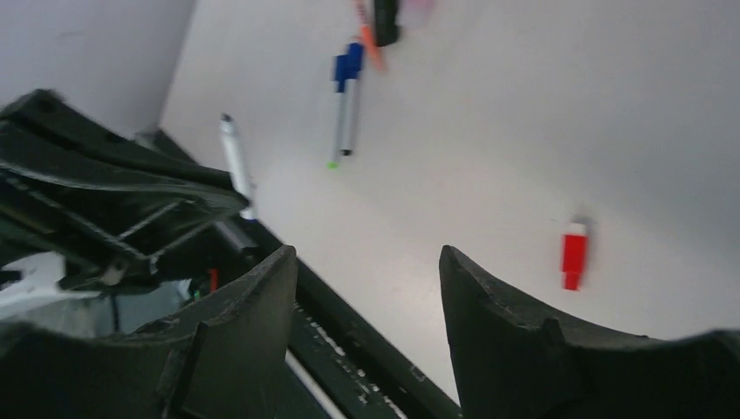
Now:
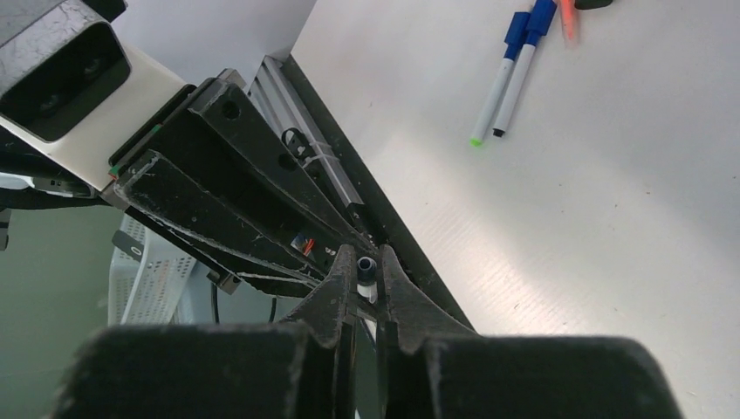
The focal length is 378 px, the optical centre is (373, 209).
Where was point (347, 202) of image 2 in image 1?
[239, 247]
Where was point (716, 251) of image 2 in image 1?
[506, 198]
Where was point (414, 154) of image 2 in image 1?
[288, 188]
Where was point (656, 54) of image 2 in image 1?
[435, 70]
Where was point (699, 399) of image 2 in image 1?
hidden
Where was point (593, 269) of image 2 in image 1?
[439, 239]
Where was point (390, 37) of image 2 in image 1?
[246, 94]
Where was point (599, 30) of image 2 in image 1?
[397, 60]
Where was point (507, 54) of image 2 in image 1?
[338, 89]
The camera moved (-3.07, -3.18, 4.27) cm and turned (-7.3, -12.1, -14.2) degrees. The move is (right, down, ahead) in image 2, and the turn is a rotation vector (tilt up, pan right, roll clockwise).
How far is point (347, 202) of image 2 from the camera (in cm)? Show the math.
Match in image 1: (239, 247)
Lens distortion: small
With the camera's turn undone = (239, 247) rotated by (7.3, 12.1, 14.2) degrees = (324, 176)
Disparity in y = 176 - 202 = -26 px
Pixels from centre = 176 - 209 = -33 px
Depth = (focal length * move down - pixels from centre * move ahead) / disparity = (378 * (-3.18) - (-33) * 4.27) / (-26) = (-1202.04 - (-140.91)) / (-26) = -1061.13 / (-26) = 40.8 cm
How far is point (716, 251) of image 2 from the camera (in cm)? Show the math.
Match in image 1: (506, 198)
Lens distortion: small
With the camera's turn undone = (506, 198) rotated by (7.3, 12.1, 14.2) degrees = (610, 194)
Disparity in x = 610 - 716 = -106 px
Pixels from centre = 610 - 373 = 237 px
Depth = (focal length * move right - pixels from centre * move ahead) / disparity = (378 * (-3.07) - 237 * 4.27) / (-106) = (-1160.46 - 1011.99) / (-106) = -2172.45 / (-106) = 20.5 cm
